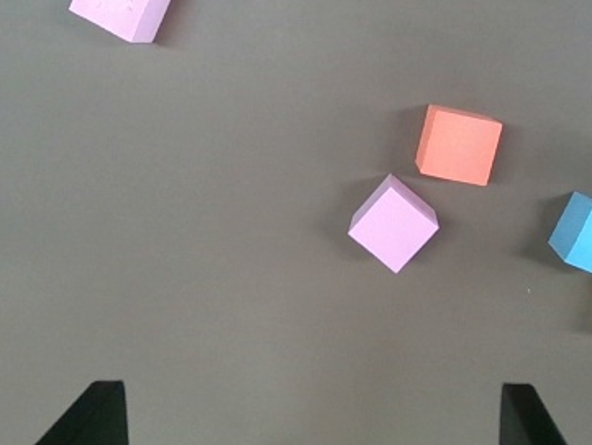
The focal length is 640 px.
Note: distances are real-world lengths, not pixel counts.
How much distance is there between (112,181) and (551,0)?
18.74 inches

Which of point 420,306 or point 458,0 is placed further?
point 420,306

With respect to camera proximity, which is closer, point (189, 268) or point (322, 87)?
point (322, 87)

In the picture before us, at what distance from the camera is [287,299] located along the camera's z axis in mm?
689

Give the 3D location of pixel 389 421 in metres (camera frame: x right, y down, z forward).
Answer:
(0.105, 0.219, 0.714)

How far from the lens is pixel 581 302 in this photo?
0.653m

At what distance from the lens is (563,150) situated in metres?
0.613

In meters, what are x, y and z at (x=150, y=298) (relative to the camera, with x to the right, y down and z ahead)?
(-0.155, 0.080, 0.707)

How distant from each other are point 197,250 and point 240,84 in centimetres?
18.1

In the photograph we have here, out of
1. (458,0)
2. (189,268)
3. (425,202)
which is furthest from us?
(189,268)

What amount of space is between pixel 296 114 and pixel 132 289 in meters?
0.261

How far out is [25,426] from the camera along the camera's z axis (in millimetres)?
767

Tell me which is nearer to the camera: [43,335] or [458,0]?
[458,0]

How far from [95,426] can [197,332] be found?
1.897ft

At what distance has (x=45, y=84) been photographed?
0.656 m

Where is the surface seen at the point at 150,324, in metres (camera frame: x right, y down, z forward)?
(-0.157, 0.109, 0.715)

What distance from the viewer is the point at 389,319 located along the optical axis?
0.682 m

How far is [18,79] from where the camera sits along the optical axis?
0.658 m

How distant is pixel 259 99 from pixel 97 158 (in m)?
0.181

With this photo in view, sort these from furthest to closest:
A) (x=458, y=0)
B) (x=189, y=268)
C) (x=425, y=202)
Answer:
(x=189, y=268) → (x=425, y=202) → (x=458, y=0)

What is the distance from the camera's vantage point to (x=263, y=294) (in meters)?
0.691

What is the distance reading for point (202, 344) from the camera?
0.715 meters

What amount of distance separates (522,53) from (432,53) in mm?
88
